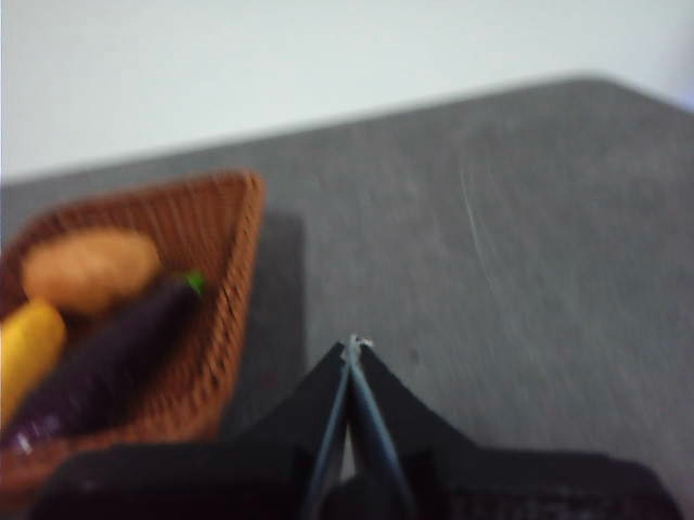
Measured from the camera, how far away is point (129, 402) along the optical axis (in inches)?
11.19

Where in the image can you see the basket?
(223, 282)

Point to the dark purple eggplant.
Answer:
(103, 363)

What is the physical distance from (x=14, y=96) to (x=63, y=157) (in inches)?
3.83

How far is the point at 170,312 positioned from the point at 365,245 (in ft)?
0.557

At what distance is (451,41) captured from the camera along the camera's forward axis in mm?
690

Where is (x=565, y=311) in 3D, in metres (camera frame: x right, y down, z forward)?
(0.134, 0.034, 0.314)

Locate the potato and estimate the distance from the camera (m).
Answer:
[89,268], 0.331 m

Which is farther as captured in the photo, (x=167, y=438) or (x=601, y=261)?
(x=601, y=261)

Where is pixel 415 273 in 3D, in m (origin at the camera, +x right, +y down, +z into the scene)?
(0.046, 0.012, 0.373)

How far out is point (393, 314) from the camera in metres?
0.338

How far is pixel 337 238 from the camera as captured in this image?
0.435 metres

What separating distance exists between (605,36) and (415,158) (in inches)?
15.12

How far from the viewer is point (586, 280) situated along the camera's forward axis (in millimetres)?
335

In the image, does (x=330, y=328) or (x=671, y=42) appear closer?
(x=330, y=328)

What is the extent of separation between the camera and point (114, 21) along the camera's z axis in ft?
2.054

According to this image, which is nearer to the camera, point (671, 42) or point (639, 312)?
point (639, 312)

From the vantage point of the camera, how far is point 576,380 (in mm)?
268

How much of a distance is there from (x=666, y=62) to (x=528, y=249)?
0.564 meters

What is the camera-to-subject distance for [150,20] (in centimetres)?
63.1
